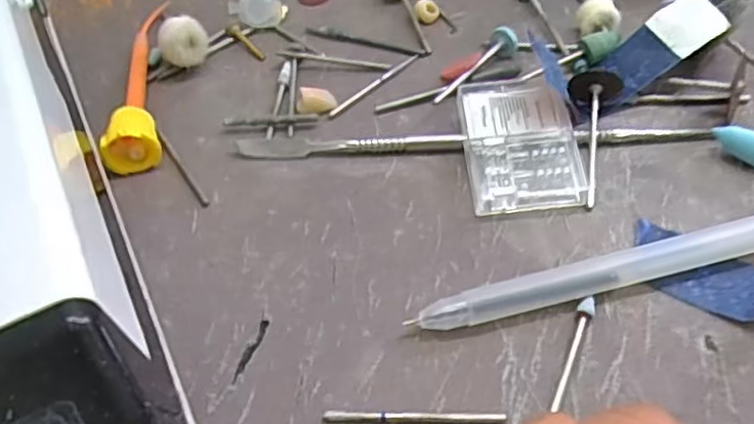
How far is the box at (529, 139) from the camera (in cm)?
21.1
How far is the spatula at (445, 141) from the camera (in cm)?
21.6
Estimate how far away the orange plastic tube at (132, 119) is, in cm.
24.0
